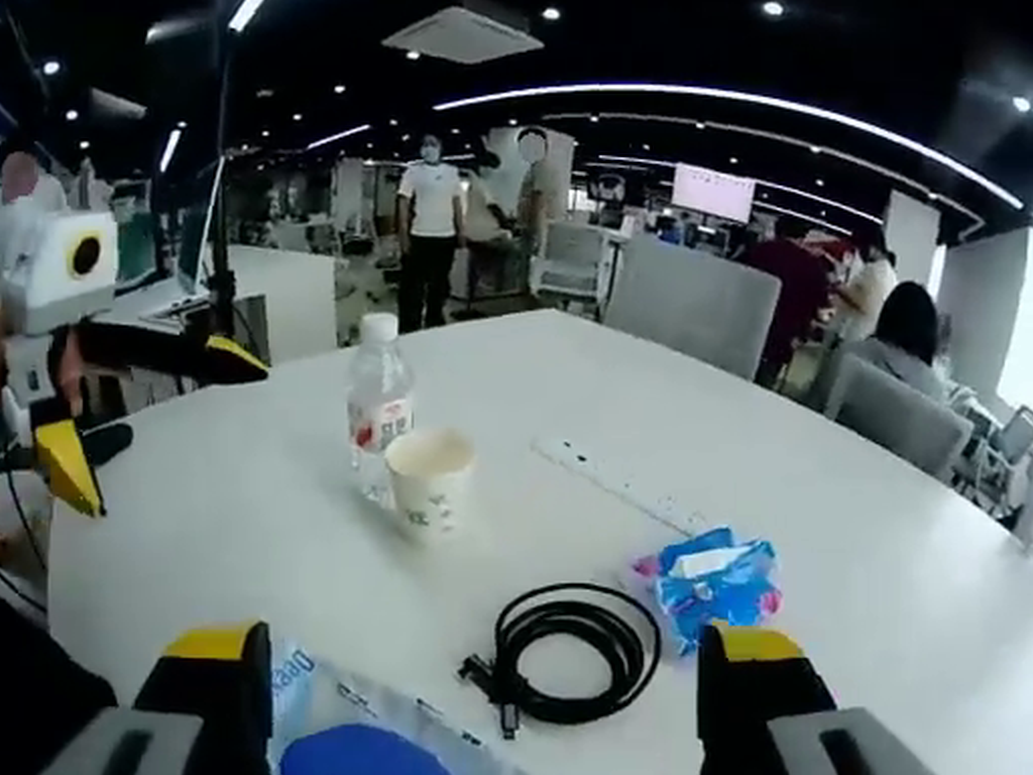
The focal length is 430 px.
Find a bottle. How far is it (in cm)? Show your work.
Position in the image: (382, 386)
Opposite edges: (350, 408), (412, 408)
Span in pixels = 412 - 350 = 62 px
Physical span: about 5.5 cm
Depth = focal length * physical span / span in pixels = 430 * 5.5 / 62 = 38.1 cm
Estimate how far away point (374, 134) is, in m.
4.599
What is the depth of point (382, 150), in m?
4.744
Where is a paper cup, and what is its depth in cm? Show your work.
Position in the image: (430, 461)
Opposite edges: (429, 430), (429, 541)
Span in pixels = 541 - 430 = 111 px
Physical span: about 9.8 cm
Depth = focal length * physical span / span in pixels = 430 * 9.8 / 111 = 38.0 cm
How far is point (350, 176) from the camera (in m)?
4.599
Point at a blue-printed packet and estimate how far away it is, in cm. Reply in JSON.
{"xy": [323, 695], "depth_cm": 22.8}
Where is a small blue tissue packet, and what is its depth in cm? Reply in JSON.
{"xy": [709, 578], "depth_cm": 29.8}
